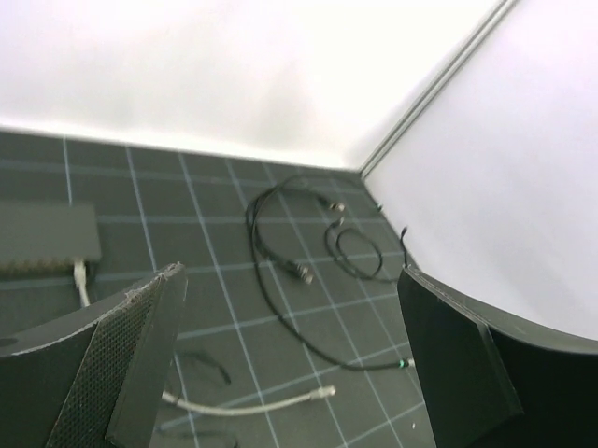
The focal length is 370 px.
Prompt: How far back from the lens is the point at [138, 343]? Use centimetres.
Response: about 10.3 cm

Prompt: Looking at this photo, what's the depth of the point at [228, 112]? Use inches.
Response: about 30.2 in

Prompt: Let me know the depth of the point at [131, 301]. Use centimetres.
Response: about 10.1 cm

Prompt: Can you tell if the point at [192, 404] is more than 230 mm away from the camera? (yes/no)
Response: yes

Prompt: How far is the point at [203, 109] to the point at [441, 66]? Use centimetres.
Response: about 61.6 cm

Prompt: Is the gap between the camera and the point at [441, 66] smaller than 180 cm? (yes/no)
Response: yes

